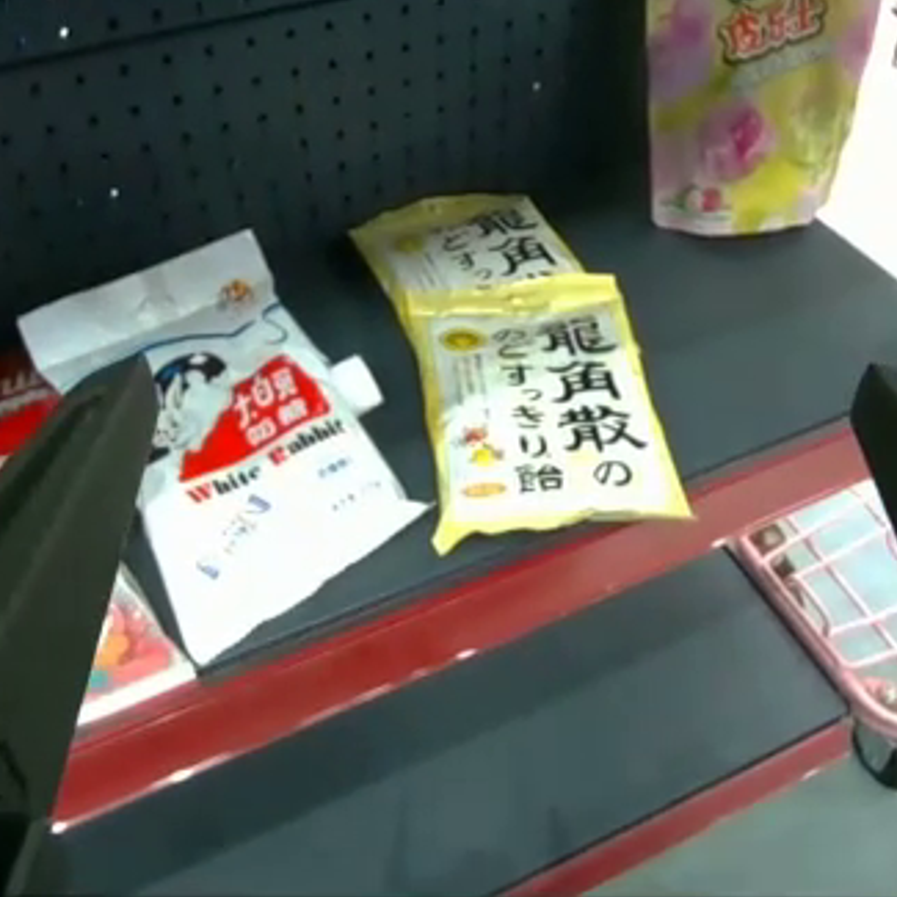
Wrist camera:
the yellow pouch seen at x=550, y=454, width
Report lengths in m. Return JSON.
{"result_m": 0.122}
